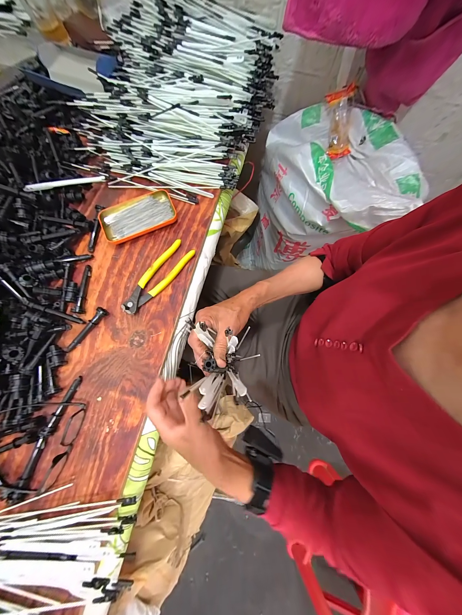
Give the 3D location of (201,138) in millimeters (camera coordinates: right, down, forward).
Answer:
(-60, -343, 411)

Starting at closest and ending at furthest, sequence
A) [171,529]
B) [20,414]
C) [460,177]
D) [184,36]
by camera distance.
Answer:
[20,414], [184,36], [171,529], [460,177]

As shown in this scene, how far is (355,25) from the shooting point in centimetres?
33.2

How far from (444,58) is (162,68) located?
0.571 metres

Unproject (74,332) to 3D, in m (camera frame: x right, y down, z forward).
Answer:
(-0.288, 0.046, 0.373)

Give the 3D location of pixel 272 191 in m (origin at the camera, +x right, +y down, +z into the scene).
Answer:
(0.147, -0.414, 0.721)

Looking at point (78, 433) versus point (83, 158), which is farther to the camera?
point (83, 158)

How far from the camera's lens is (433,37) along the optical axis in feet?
1.206

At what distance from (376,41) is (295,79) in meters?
0.341

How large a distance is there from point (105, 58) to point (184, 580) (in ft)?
6.100

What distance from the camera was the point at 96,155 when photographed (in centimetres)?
44.2

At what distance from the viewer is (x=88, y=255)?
398 mm

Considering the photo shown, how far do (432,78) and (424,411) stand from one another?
70.2cm

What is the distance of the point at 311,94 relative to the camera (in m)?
0.639

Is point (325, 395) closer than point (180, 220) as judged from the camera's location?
Yes

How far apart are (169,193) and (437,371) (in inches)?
19.32

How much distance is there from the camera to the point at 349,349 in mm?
267

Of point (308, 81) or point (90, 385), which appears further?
point (308, 81)

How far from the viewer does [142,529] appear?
0.559m

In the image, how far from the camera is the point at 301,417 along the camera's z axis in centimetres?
48.1

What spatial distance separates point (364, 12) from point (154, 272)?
545 millimetres

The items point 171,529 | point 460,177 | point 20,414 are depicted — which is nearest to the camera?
point 20,414

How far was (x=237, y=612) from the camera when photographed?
878 mm
